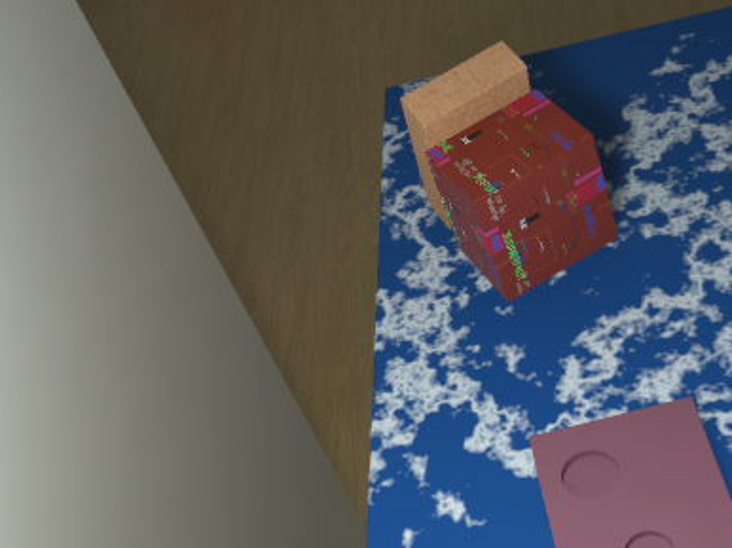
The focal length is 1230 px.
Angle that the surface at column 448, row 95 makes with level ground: 14 degrees
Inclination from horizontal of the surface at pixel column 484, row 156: 0 degrees
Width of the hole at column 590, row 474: 4 centimeters
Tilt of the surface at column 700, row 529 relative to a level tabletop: 0 degrees
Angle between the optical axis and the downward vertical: 47 degrees
